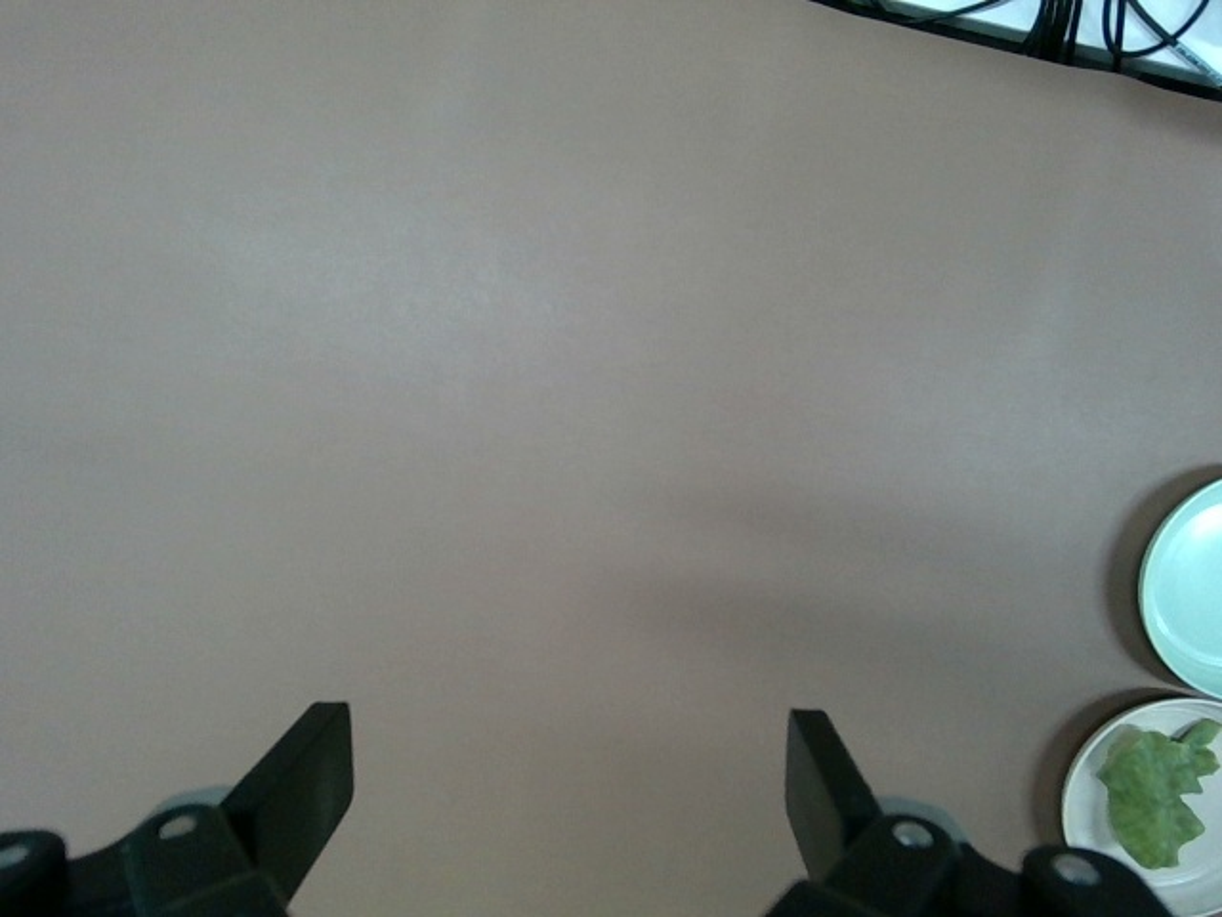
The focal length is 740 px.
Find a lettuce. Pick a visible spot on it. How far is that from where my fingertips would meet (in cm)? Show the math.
Where the fingertips would meet: pixel (570, 746), depth ≈ 16.4 cm
Lettuce: pixel (1159, 795), depth ≈ 61.5 cm
Ahead = object depth - fingertip depth = 61.5 - 16.4 = 45.1 cm
Right of the fingertips ≈ 46.5 cm
Down from the fingertips ≈ 21.3 cm
Straight-line distance = sqrt(ahead^2 + right^2 + down^2) = sqrt(45.1^2 + 46.5^2 + 21.3^2) = 68.2 cm
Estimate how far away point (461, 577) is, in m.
0.630
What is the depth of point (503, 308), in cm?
60.7
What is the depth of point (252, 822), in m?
0.114
